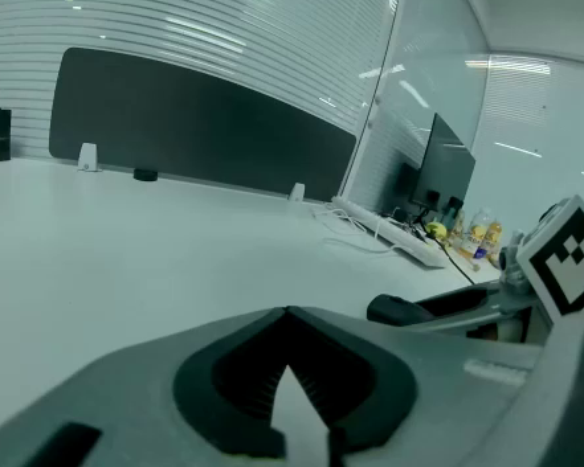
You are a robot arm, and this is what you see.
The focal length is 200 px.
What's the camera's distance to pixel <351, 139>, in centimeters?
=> 57.9 cm.
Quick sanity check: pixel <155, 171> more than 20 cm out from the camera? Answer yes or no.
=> Yes
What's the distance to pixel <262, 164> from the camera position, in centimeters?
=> 48.9 cm from the camera.
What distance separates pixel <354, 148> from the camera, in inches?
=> Estimated at 25.5 in.
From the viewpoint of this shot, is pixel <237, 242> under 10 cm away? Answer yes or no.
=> No
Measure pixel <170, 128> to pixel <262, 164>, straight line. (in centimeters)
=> They're about 23.8 cm apart.
